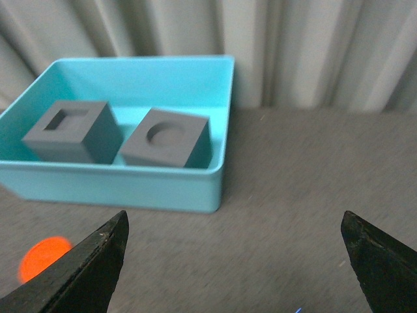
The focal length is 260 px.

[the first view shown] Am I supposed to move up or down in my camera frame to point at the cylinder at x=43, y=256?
down
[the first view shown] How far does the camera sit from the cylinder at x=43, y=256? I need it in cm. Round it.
24
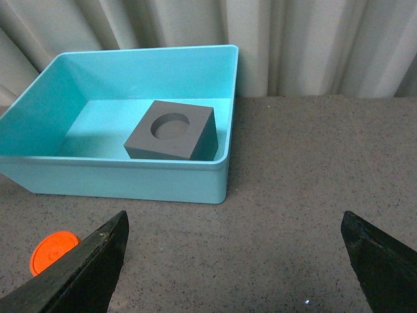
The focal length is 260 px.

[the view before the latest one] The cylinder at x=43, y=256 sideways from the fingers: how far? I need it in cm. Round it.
left 16
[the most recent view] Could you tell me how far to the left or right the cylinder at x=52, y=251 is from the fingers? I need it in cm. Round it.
left 15
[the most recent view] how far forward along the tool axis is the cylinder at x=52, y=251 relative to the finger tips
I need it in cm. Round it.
9
